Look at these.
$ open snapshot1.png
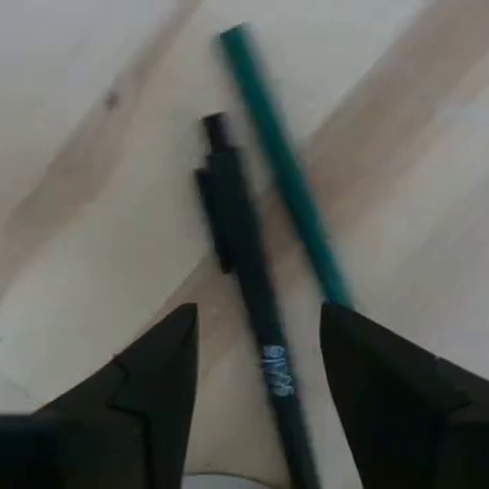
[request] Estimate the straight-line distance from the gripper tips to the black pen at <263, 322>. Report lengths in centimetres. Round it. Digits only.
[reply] 3
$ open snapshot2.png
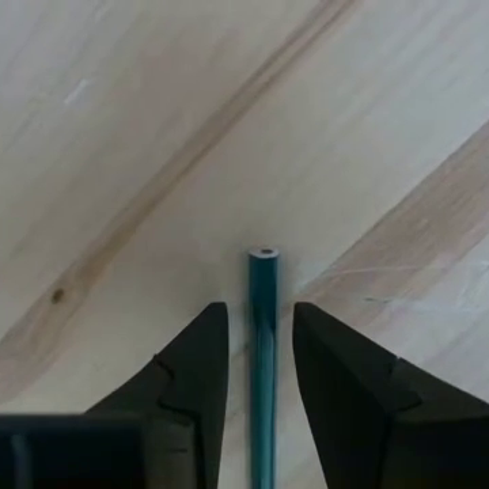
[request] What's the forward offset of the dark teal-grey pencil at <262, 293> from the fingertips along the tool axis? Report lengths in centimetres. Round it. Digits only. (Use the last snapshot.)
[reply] 1
